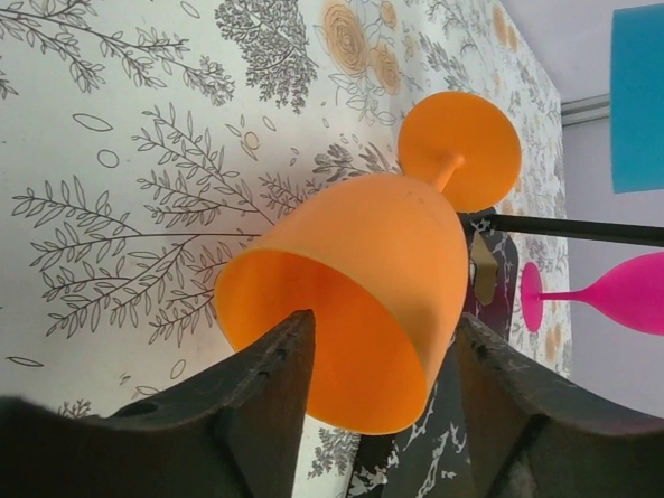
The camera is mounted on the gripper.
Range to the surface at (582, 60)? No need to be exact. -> approximately 60 centimetres
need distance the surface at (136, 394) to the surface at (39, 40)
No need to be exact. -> approximately 11 centimetres
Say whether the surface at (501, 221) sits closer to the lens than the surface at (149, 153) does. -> nope
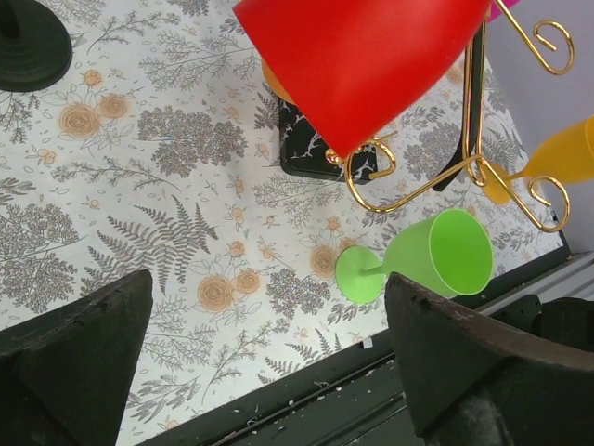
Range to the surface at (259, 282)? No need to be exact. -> approximately 46 centimetres
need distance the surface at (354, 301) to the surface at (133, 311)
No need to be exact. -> approximately 42 centimetres
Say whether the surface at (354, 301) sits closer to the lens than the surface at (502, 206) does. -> yep
